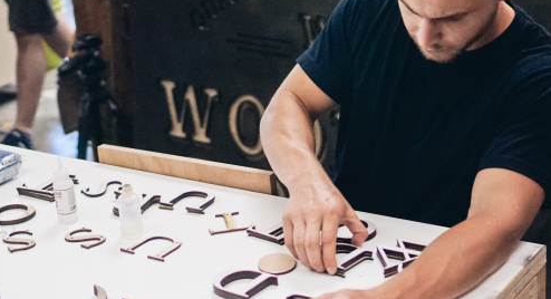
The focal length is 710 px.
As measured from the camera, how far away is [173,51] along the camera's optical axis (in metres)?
2.81

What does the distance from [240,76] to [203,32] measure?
222 mm

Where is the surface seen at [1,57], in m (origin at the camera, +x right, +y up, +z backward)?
(-1.33, 0.45, -3.48)

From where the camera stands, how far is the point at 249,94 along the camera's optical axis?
266 cm

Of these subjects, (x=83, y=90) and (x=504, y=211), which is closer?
(x=504, y=211)

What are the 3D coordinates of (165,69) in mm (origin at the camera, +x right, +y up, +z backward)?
(-440, 319, -2859)

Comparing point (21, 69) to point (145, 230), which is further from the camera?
point (21, 69)

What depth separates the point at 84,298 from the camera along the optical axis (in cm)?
120

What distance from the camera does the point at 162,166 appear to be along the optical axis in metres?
1.69

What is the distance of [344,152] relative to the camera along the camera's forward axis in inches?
68.3

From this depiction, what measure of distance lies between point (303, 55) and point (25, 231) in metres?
0.76

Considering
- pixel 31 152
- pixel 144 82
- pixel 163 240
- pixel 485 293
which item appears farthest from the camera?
pixel 144 82

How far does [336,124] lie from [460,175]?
0.99m

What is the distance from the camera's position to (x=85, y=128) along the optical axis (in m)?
3.26

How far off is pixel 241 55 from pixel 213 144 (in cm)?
40

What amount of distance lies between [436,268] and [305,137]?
21.3 inches

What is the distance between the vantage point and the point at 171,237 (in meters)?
1.40

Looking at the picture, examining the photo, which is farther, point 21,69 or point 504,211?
point 21,69

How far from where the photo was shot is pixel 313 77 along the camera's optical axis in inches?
66.9

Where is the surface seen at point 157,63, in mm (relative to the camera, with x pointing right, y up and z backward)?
(-473, 347, -2872)

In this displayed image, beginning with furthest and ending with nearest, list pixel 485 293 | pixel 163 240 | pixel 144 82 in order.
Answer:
1. pixel 144 82
2. pixel 163 240
3. pixel 485 293

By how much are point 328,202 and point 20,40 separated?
2.49 metres

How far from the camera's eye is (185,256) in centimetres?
133
